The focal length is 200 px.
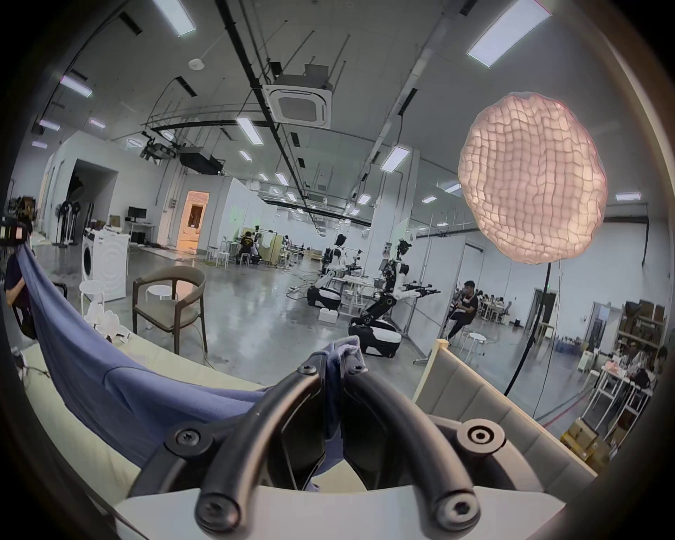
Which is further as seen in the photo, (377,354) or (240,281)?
(240,281)

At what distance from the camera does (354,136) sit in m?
5.484

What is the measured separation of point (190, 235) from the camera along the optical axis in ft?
19.744

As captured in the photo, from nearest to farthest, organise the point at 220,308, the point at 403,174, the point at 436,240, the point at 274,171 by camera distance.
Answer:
the point at 220,308 → the point at 436,240 → the point at 403,174 → the point at 274,171

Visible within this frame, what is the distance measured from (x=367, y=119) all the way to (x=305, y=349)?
572.3 cm

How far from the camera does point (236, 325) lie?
92.26 inches

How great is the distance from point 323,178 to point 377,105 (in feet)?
14.327

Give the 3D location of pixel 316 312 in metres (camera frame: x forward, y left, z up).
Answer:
(3.733, 0.404, -0.791)

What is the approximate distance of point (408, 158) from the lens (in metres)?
5.562

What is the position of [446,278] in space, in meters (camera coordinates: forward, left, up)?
(2.483, -1.488, -0.107)

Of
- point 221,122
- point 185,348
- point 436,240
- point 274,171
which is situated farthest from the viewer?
point 274,171

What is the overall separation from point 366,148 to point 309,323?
5.910 metres

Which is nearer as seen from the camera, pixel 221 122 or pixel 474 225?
pixel 221 122

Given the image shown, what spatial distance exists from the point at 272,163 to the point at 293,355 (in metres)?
7.305

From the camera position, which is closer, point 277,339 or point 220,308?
point 277,339

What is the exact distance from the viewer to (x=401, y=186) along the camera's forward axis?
5.705m

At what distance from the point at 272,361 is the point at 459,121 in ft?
19.418

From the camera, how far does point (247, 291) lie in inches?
152.76

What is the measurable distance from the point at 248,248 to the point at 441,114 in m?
6.943

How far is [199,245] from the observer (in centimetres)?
598.6

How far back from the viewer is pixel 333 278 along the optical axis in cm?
408.2

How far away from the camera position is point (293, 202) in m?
7.600

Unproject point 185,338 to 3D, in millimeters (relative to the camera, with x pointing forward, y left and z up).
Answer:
(1590, 1576, -705)
